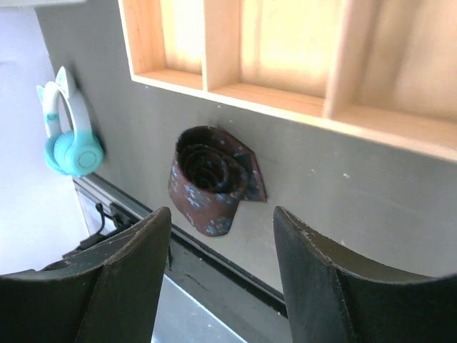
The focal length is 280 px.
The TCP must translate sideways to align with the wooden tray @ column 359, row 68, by nine centimetres right.
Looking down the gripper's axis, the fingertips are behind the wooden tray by ten centimetres.
